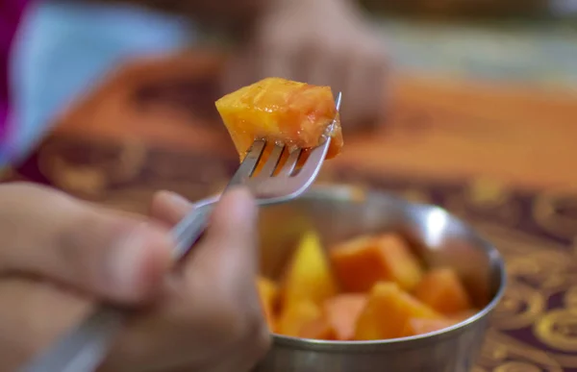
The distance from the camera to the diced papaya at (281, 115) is 268 millimeters.
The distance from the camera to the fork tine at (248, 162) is 266 millimeters.
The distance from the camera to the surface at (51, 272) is 208 millimeters.
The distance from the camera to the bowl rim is 261 millimeters.
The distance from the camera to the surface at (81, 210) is 214 millimeters.
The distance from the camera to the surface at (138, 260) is 198 millimeters.
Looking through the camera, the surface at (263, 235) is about 349 millimeters away.
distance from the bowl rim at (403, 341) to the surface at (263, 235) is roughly 98 millimeters
